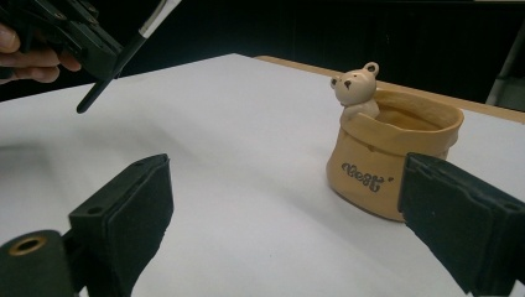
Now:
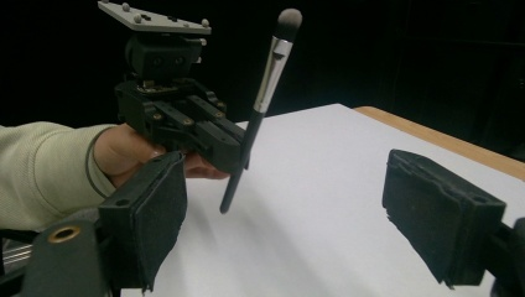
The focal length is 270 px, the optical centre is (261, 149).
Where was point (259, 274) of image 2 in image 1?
hidden
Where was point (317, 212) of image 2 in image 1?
[208, 126]
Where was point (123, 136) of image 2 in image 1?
out of view
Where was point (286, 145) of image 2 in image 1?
[181, 86]
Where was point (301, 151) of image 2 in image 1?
[196, 88]
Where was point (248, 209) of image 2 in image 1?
[140, 134]
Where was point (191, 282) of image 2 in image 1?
[77, 192]
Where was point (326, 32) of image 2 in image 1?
out of view
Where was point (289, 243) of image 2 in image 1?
[179, 149]
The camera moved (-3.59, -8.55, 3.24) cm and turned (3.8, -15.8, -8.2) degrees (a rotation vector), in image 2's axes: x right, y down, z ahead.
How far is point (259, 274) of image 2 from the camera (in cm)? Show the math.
In image 1: hidden, so can't triangulate
Depth ≈ 25.2 cm
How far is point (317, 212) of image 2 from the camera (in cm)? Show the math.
In image 1: (208, 126)
Lens distortion: small
Without the rotation = (208, 126) rotated by (-3.8, 15.8, 8.2) degrees = (285, 142)
Parallax in y = 142 − 212 = -70 px
Pixels from centre = 142 − 149 = -7 px
Depth = (focal length × move down − pixels from centre × move ahead) ÷ parallax = (270 × (-8.55) − (-7) × 3.24) ÷ (-70) = (-2308.5 − (-22.68)) ÷ (-70) = -2285.82 ÷ (-70) = 32.7 cm
